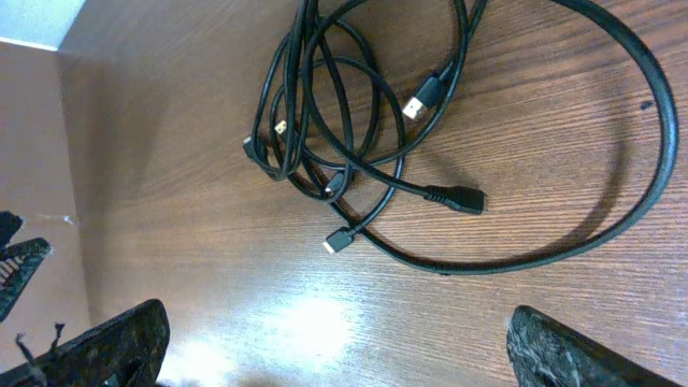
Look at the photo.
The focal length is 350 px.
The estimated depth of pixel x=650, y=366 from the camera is 17.6 centimeters.
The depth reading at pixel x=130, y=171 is 60.2 centimeters.
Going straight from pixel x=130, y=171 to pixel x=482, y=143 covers 59.3 centimeters.
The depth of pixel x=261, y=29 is 34.8 centimeters.
